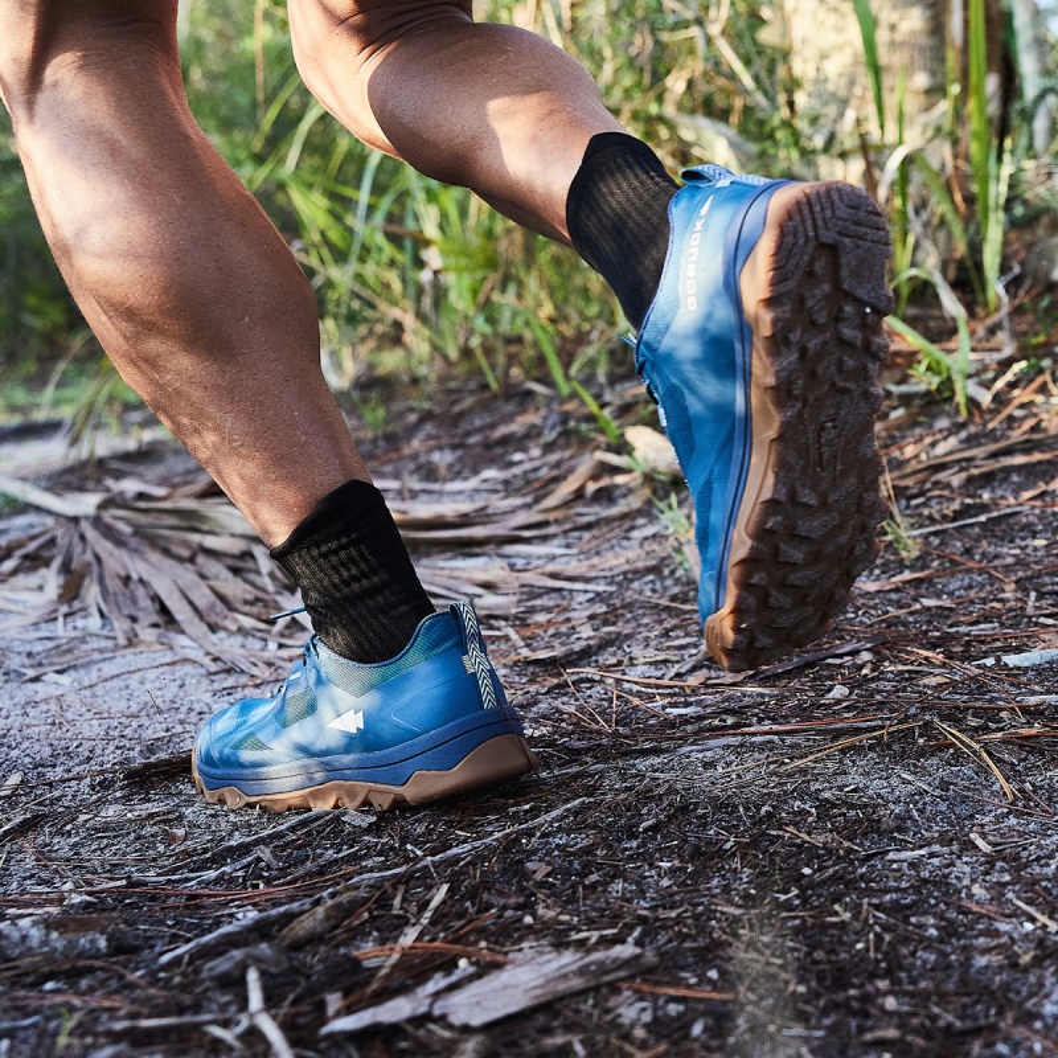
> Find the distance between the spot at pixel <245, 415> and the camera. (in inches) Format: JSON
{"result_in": 40.8}
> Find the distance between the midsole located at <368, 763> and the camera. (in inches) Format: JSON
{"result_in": 43.1}
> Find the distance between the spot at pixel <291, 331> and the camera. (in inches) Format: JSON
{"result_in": 41.3}
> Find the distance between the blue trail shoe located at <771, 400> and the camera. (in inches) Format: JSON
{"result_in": 39.3}
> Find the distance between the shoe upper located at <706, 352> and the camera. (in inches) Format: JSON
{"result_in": 39.8}
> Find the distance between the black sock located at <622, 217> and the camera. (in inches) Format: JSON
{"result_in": 41.0}
